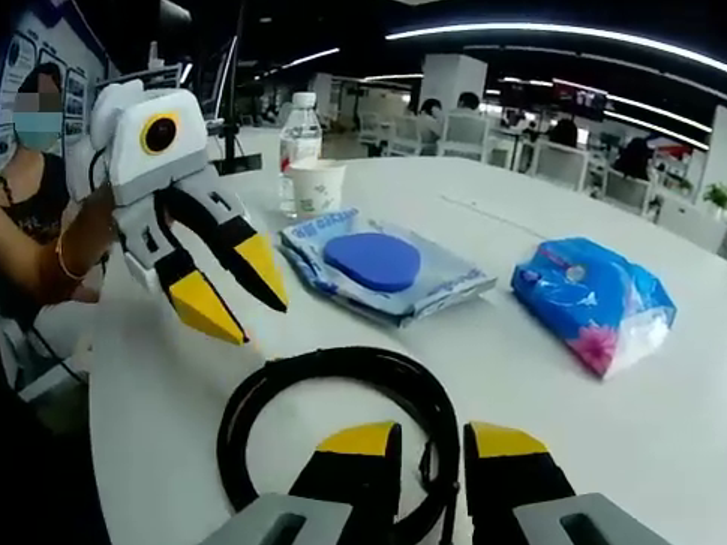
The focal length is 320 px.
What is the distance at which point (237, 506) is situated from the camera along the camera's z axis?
4.28 inches

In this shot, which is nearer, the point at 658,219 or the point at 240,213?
the point at 240,213

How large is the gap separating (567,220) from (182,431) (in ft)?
2.218

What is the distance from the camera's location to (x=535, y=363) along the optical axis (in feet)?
0.657

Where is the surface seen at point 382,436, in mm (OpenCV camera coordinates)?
(4, 53, 93)

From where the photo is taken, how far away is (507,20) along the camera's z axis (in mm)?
2845

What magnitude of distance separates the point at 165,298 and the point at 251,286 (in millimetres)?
157

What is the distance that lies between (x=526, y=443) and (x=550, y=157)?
2.677 metres

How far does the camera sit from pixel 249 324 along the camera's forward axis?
9.41 inches

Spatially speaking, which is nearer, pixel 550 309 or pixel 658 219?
pixel 550 309

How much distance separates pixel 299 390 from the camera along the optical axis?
0.602 ft

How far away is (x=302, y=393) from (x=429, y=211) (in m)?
0.389

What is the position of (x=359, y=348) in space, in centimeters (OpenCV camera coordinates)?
(-0.3, 4.7, 19.5)

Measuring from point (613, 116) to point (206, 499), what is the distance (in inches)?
214.68

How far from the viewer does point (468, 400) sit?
6.89 inches

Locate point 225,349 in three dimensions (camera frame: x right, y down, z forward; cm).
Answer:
(-10.2, 5.4, 21.1)

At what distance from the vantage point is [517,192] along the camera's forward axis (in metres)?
0.722

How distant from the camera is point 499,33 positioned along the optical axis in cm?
335.5

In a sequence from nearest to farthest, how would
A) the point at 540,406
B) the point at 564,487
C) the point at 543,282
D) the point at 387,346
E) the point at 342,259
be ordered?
the point at 564,487 → the point at 540,406 → the point at 387,346 → the point at 543,282 → the point at 342,259

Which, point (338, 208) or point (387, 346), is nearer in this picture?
point (387, 346)

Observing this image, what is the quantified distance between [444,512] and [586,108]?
140.53 inches

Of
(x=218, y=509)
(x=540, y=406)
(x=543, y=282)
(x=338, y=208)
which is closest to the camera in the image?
(x=218, y=509)

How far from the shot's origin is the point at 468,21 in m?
3.210
